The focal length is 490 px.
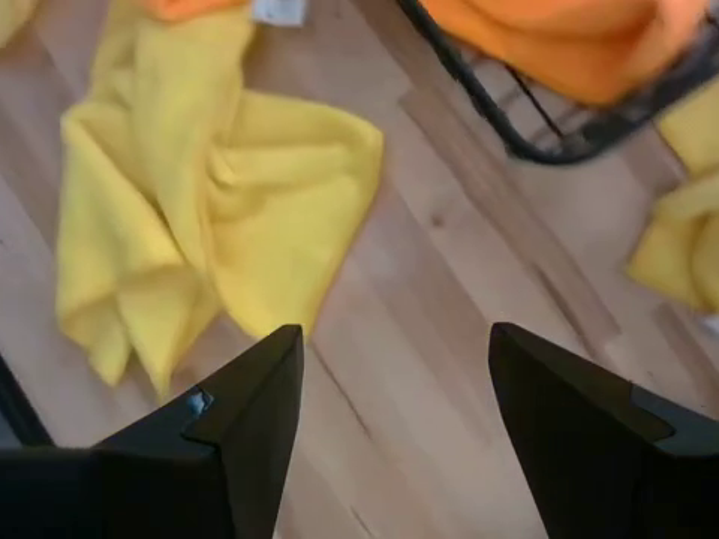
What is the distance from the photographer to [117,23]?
0.298 metres

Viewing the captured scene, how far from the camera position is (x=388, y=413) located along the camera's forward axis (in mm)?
285

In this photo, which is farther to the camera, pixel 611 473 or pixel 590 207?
pixel 590 207

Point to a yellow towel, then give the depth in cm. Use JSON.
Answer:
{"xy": [199, 195], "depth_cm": 26.5}

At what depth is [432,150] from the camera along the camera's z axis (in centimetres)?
28.1

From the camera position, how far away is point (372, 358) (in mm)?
287

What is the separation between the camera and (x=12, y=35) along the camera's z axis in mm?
309

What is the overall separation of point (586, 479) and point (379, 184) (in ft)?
0.751

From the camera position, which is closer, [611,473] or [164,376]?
[611,473]

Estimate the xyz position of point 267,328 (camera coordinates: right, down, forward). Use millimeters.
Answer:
(-53, 34, 283)

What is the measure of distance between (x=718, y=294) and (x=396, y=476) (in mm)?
194

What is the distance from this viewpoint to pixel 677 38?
0.220 m

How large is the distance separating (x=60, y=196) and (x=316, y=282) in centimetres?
17.9

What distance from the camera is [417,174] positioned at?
28.2 centimetres

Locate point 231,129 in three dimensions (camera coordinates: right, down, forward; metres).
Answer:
(-0.074, -0.081, 0.281)

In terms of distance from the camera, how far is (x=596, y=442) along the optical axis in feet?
0.226

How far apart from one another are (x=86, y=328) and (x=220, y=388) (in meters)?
0.265

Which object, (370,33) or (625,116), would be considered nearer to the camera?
(625,116)
